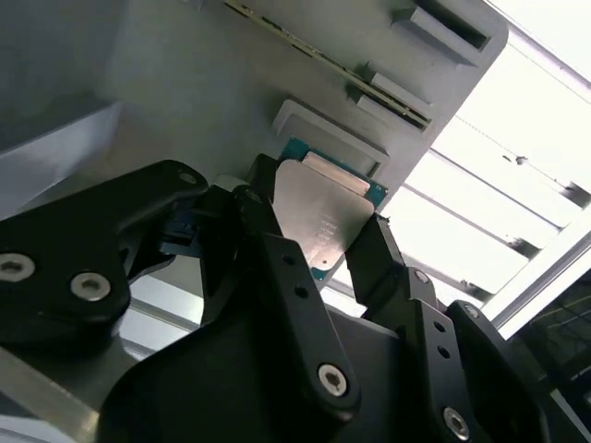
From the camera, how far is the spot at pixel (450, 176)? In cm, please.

19.7 centimeters

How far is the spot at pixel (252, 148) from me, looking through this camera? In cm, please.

18.4 centimeters

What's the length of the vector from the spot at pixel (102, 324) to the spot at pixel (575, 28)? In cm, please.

21.6 centimeters

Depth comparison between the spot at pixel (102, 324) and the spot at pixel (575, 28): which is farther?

the spot at pixel (575, 28)

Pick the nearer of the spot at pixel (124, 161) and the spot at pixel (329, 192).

the spot at pixel (329, 192)

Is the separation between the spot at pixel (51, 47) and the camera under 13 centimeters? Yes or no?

no

